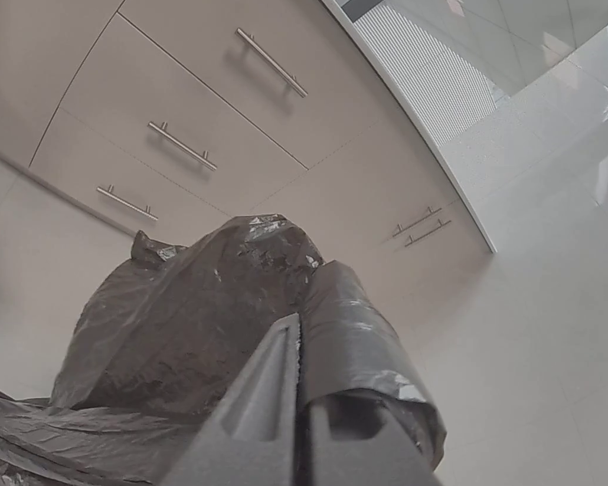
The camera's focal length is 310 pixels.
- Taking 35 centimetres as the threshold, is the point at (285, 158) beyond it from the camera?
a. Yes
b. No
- a.
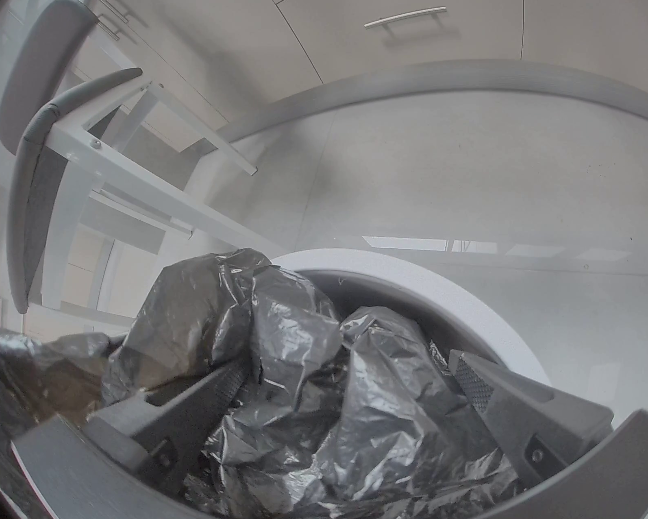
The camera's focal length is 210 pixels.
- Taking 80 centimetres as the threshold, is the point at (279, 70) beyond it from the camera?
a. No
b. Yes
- a.
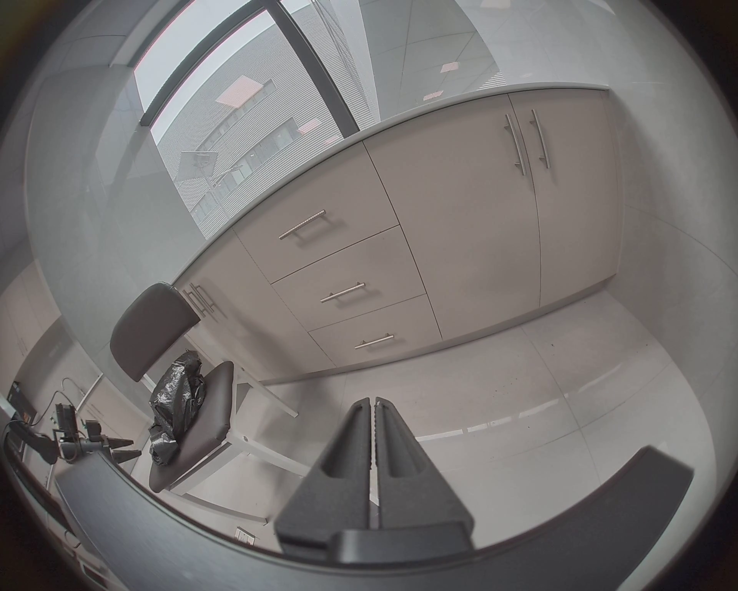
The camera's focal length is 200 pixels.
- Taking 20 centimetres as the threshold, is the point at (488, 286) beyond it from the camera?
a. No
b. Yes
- b.
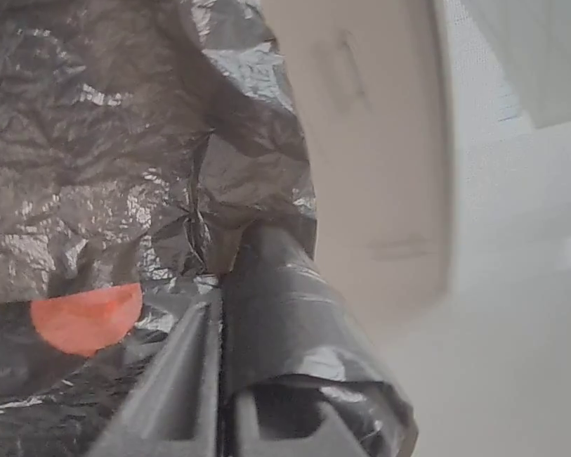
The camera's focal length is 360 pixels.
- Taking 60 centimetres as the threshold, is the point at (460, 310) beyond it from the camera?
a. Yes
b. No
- a.
